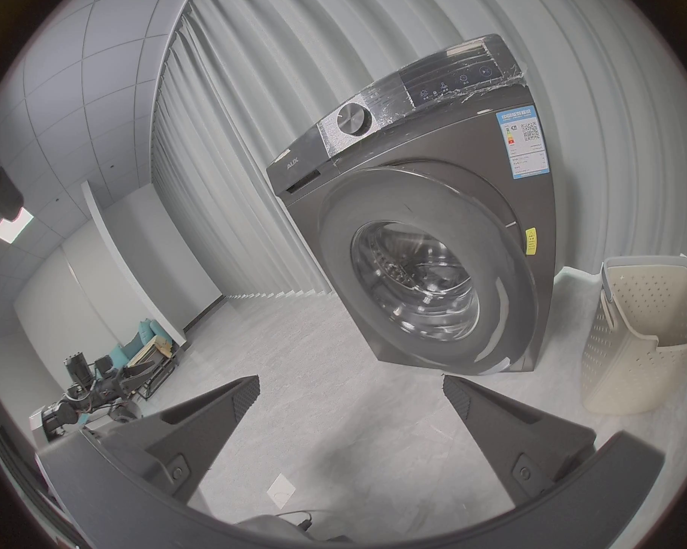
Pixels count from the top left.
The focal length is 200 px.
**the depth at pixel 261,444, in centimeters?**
around 65.8 centimeters

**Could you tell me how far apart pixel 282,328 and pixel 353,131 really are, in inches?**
around 57.6 inches

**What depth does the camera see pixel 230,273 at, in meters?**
around 2.657 meters

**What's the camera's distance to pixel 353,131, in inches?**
around 12.3 inches

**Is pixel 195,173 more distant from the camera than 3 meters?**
nope

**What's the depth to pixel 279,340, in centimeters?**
around 136.7 centimeters

